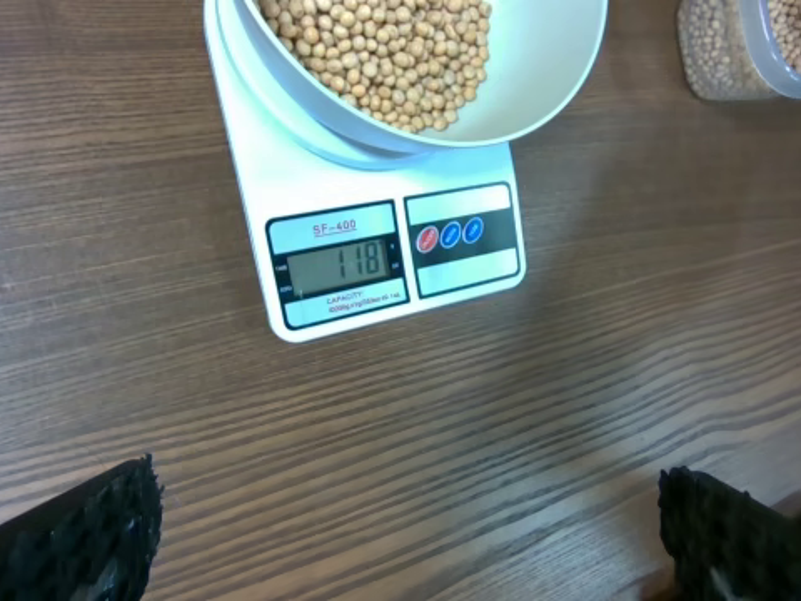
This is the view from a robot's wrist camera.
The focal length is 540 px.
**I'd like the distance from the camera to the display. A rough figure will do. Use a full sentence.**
Looking through the camera, the display is about 276 mm away.

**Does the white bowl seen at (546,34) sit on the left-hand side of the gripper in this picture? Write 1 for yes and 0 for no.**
0

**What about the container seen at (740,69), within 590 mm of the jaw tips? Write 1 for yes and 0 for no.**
1

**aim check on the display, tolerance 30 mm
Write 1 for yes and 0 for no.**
0

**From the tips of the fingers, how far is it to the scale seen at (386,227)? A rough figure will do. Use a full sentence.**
The scale is located 201 mm from the end effector's fingertips.

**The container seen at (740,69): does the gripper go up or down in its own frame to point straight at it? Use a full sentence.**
In the end effector's frame, pointing straight at the container seen at (740,69) requires the gripper to move up.

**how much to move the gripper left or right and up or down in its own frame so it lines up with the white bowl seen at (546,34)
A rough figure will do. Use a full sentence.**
The alignment correction needed for the white bowl seen at (546,34) in the tool frame is 59 mm right and 74 mm up.

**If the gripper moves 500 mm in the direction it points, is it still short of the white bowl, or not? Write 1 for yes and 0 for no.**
0

